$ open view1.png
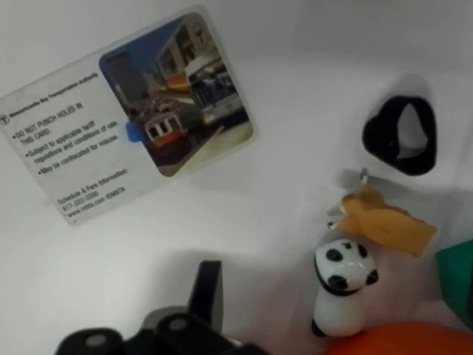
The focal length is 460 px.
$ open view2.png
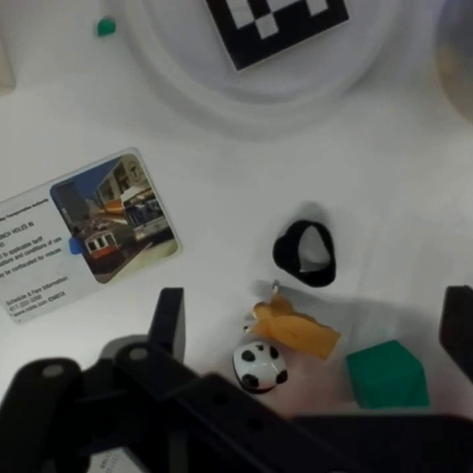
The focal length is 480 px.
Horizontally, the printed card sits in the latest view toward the left.
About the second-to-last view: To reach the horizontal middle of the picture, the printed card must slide right.
